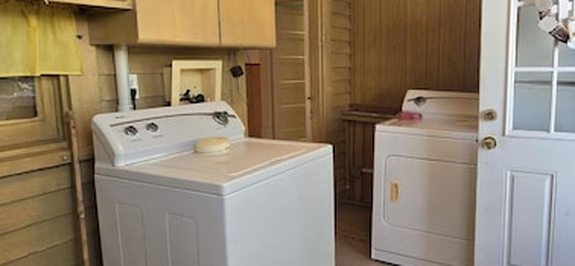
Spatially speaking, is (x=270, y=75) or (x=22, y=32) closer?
(x=22, y=32)

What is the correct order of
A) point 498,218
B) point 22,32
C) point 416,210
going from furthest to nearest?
point 416,210 > point 498,218 > point 22,32

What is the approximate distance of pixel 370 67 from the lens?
348cm

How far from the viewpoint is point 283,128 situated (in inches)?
168

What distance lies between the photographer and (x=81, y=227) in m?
1.79

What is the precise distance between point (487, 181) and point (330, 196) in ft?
2.51

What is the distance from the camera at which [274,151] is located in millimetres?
1832

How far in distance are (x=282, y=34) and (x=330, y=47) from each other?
1.05m

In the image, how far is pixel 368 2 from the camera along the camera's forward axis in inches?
134

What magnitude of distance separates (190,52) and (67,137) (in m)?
0.70

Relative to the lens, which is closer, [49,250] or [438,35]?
[49,250]

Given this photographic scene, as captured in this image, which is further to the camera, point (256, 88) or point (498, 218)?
point (256, 88)

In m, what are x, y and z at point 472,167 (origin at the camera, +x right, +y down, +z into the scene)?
(1.00, 0.19, 2.20)

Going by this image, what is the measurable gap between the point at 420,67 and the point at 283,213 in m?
2.08

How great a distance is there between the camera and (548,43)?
1737mm

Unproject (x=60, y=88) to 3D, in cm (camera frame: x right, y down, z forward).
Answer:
(-84, -17, 181)

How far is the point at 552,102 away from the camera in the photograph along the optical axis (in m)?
1.75

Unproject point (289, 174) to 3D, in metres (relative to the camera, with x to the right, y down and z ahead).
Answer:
(0.02, 0.15, 1.66)

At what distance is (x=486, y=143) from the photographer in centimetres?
192

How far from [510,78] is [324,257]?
116cm

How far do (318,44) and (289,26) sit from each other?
1126 mm

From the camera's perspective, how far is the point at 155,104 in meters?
2.15

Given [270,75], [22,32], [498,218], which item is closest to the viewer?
[22,32]
